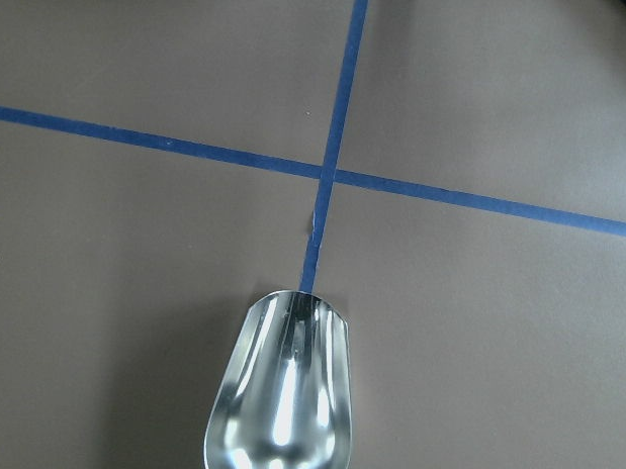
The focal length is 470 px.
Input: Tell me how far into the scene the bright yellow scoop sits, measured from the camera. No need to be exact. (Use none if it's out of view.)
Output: none
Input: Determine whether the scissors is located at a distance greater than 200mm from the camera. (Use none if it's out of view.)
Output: none
